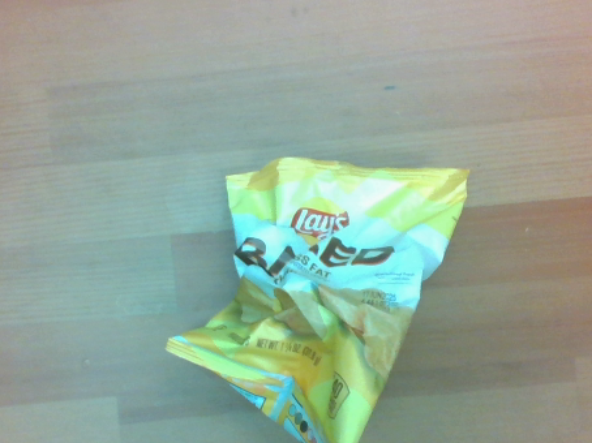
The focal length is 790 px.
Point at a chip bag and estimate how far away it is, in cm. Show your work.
Position in the image: (342, 240)
Endpoints: (237, 247), (408, 325)
Size in pixels = sqrt((408 - 237)^2 + (325 - 247)^2) = 188 px
Physical size ≈ 9.1 cm
Distance = focal length * physical size / size in pixels = 790 * 9.1 / 188 = 38.2 cm
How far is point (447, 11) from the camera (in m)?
0.419
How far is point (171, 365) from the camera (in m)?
0.425
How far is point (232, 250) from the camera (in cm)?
42.0
